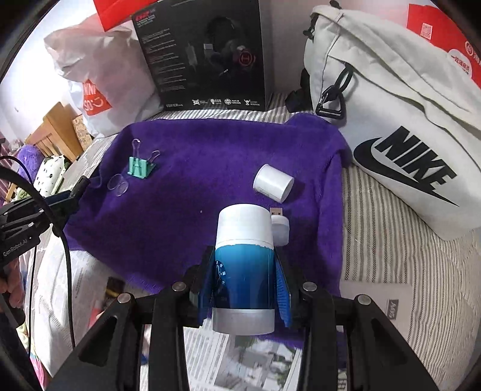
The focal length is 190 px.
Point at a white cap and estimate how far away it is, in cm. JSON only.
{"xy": [271, 182], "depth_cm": 17.1}
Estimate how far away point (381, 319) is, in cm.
4.7
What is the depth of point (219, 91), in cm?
26.9
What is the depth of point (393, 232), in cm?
15.8
